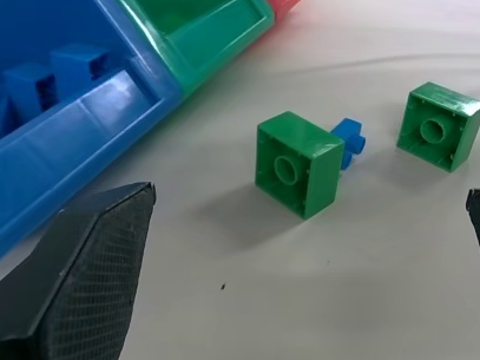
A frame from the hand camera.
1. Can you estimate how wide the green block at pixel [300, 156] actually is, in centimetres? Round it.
About 4 centimetres across.
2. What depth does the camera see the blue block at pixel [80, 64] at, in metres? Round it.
Around 0.19 metres.
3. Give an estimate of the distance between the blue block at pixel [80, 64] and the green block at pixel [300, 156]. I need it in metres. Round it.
Somewhere around 0.10 metres.
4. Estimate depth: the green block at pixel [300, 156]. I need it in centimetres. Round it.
About 18 centimetres from the camera.
